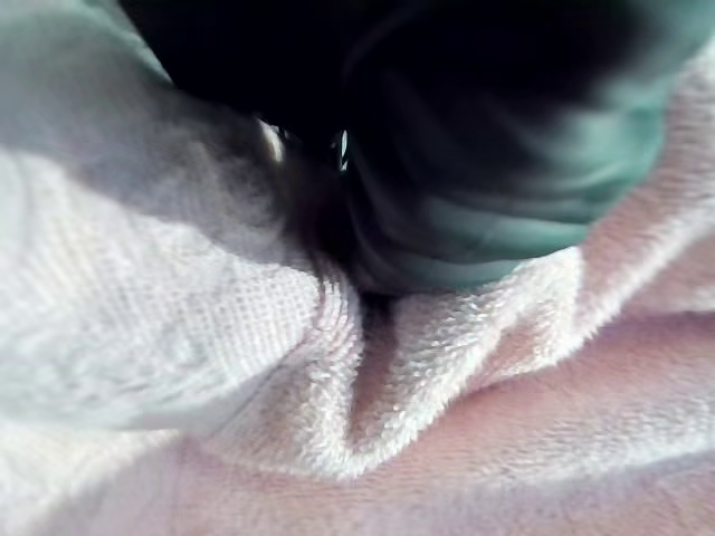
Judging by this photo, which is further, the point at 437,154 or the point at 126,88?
the point at 126,88

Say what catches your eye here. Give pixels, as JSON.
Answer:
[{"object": "towel", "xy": [447, 424]}]

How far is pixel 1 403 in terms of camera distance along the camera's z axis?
7.5cm

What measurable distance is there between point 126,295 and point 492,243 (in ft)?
0.254

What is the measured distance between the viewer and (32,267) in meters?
0.068

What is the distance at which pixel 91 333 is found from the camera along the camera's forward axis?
0.072m

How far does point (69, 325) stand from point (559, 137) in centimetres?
9.7

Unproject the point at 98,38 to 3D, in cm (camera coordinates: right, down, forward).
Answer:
(-6.5, -5.8, 8.1)

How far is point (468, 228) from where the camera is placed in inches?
2.66

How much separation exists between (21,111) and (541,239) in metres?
0.115

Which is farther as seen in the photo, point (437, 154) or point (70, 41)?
point (70, 41)

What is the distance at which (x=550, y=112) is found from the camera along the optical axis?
0.153 ft

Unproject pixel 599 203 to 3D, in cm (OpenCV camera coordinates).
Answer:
(4.5, -1.5, 6.5)

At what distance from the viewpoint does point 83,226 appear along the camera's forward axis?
0.235ft

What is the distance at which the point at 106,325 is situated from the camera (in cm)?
7.2

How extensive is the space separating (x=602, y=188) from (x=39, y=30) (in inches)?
5.06

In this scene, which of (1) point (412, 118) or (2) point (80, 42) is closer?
(1) point (412, 118)

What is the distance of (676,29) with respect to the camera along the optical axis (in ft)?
0.128
